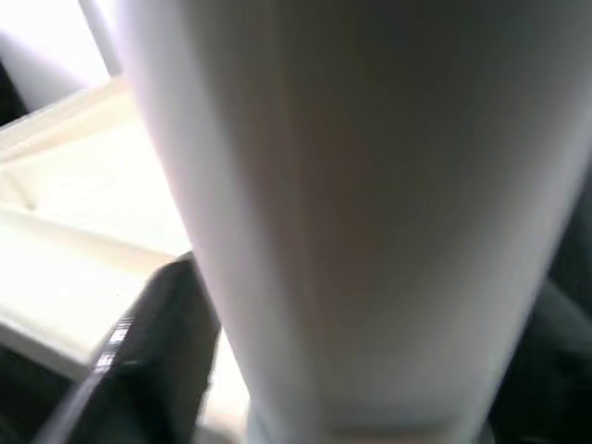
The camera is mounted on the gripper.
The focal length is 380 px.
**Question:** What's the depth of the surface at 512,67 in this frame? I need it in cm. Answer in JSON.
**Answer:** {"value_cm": 4.2}

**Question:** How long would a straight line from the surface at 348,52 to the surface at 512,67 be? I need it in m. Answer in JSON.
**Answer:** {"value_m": 0.019}

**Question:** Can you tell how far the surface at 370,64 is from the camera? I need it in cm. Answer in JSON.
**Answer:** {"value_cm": 4.0}

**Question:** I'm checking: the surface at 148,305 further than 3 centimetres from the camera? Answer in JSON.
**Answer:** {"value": true}

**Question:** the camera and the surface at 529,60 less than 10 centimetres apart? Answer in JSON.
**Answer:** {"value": true}

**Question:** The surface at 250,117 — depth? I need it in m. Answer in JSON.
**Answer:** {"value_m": 0.045}

